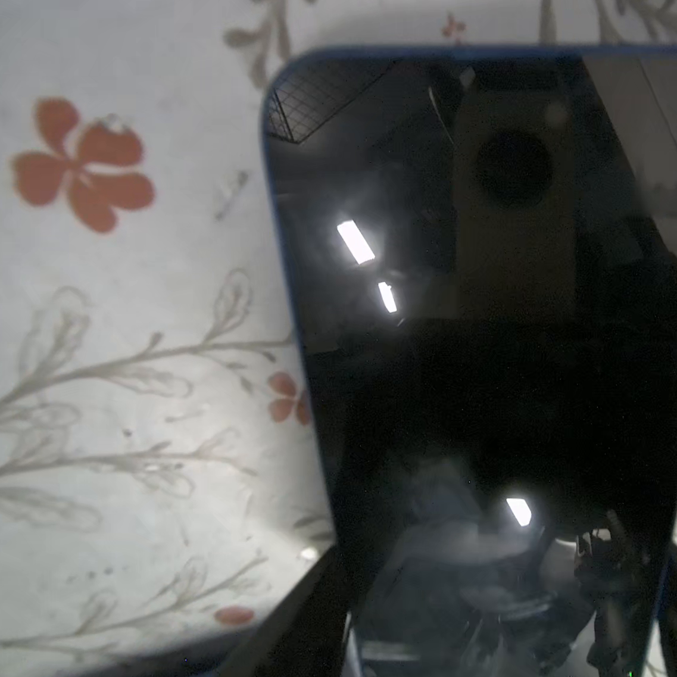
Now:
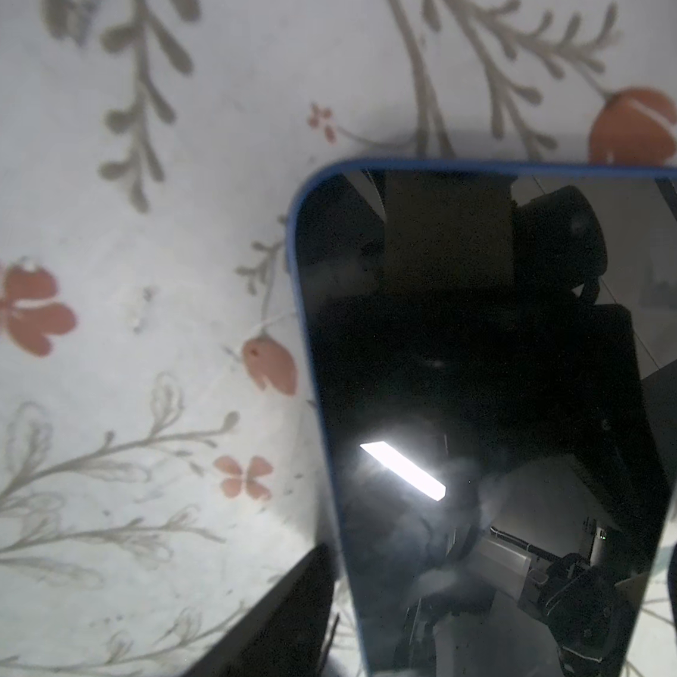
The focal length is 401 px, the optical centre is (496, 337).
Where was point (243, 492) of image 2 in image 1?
[291, 416]
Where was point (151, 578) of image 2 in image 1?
[161, 519]
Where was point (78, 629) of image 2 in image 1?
[52, 586]
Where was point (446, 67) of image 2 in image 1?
[568, 8]
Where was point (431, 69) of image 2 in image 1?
[556, 7]
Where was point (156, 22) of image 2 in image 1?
out of view
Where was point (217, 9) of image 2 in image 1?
out of view
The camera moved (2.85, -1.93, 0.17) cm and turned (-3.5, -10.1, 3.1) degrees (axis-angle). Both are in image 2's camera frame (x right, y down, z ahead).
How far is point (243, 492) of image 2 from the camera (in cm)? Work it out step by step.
In image 1: (291, 416)
Lens distortion: small, but non-square pixels can throw off triangulation
Estimated depth ≈ 8.5 cm
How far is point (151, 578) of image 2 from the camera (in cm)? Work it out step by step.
In image 1: (161, 519)
Lens distortion: small, but non-square pixels can throw off triangulation
Estimated depth ≈ 9.1 cm
